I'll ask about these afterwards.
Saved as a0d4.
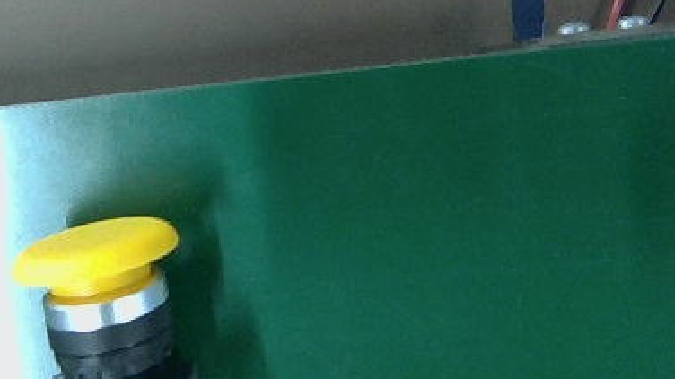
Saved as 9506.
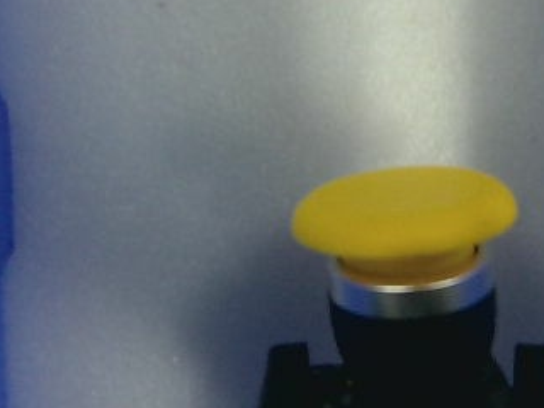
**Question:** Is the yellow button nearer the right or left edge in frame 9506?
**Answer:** right

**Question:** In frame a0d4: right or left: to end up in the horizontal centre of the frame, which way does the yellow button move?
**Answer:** right

